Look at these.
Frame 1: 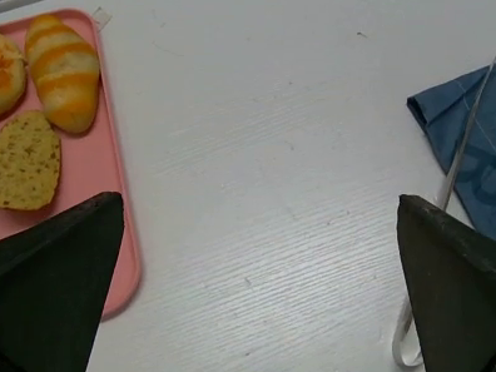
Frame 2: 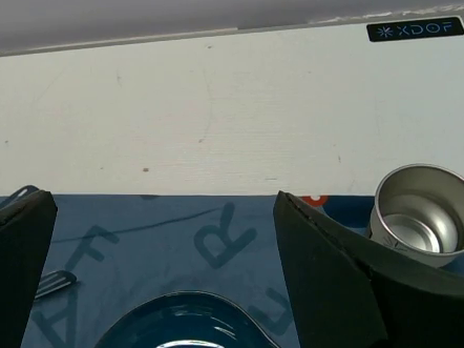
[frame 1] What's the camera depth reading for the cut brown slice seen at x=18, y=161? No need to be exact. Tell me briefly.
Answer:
Roughly 16 in from the viewpoint.
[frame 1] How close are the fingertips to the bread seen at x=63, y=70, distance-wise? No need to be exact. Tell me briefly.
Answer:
The fingertips are 14 in from the bread seen at x=63, y=70.
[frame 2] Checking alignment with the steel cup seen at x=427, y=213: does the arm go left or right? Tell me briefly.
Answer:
Confirmed: right.
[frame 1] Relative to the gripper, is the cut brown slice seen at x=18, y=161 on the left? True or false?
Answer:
true
